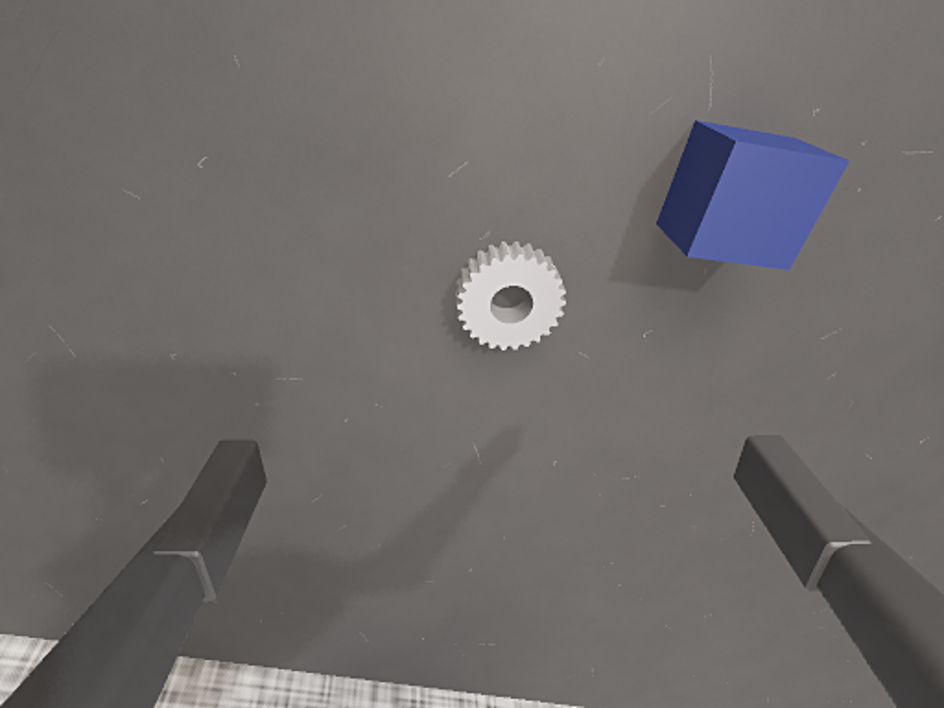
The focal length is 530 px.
From where this photo was taken, how far away is the block, in cm? Tell me briefly.
I'd estimate 13.9 cm.

fingertips to the gear, forward component along the gripper's pointing direction only, in cm? Tell me briefly.
Something like 6.9 cm.

Which side of the fingers is the block on, and how far over, in cm? Tell me briefly.
I'd say 6.6 cm to the right.

How far should you strafe to line up with the gear, in cm? Tell me briefly.
Close to 1.1 cm to the right.

Relative to the gripper's current aim, how far over and up or down is point [303, 607], in cm? Tell me briefly.
It needs 9.2 cm to the left and 17.4 cm down.

What's the hand-relative offset to point [122, 290], in cm? Reply in plain English.
11.5 cm to the left, 1.2 cm up and 6.9 cm forward to reach point [122, 290].

What is the projected distance from the fingertips to point [303, 607] along the approach direction, in cm? Tell me briefly.
8.8 cm along the approach axis.

Along the gripper's pointing direction, would point [349, 393] lie beyond a 18 cm advance? (Y/N)
N.

